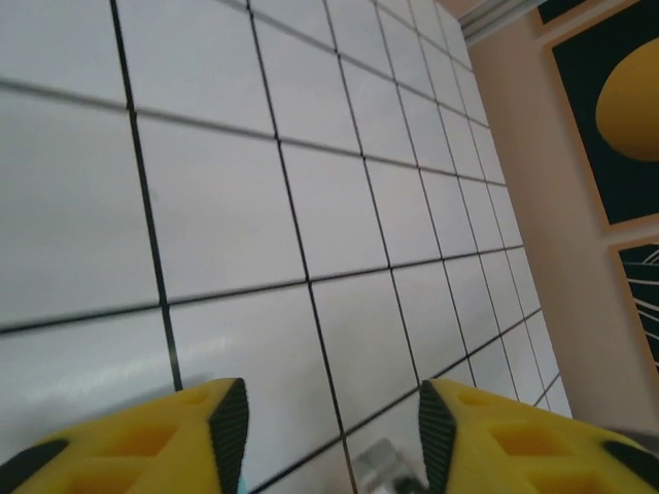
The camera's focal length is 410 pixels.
How far from the camera would you say the point at (197, 423) is? Answer in a sentence. Answer: Relative to the camera, the point at (197, 423) sits at a depth of 0.069m.
Depth to the point at (85, 353), please. Answer in a sentence. Answer: Along the camera's viewing axis, the point at (85, 353) is 0.163m out.
Who is nearer to the camera, the point at (326, 21) or the point at (554, 118)? Answer in a sentence. Answer: In the depth comparison of the point at (326, 21) and the point at (554, 118), the closer one is the point at (326, 21).
Between the point at (554, 118) and the point at (326, 21), how far is it? Tell me briefly. Answer: Straight-line distance, the point at (326, 21) to the point at (554, 118): 0.477m.
Need the closer of the point at (445, 273) and the point at (617, 41) to the camera. Answer in a sentence. Answer: Comparing how far the point at (445, 273) and the point at (617, 41) are from the camera, the nearer is the point at (445, 273).
Depth reading at the point at (163, 59)? Answer in a sentence. Answer: Along the camera's viewing axis, the point at (163, 59) is 0.227m out.
